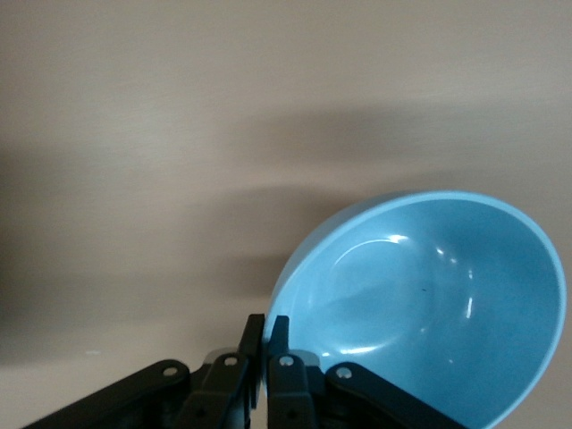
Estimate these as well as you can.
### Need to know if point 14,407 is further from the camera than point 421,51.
Yes

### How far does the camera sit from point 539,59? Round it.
20 centimeters or so.

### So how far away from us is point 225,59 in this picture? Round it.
Looks like 19 centimeters.

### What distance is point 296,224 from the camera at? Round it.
About 22 centimeters from the camera.

